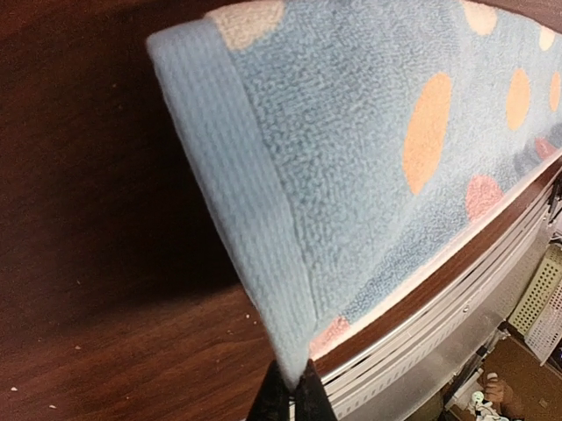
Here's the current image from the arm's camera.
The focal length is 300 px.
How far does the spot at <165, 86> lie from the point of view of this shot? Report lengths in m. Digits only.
0.062
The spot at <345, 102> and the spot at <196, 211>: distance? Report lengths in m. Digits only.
0.060
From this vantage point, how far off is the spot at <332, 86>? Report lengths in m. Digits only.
0.084
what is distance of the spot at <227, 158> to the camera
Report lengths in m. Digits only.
0.074
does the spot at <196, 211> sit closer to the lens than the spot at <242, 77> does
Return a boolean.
False
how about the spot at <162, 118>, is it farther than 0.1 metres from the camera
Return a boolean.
False
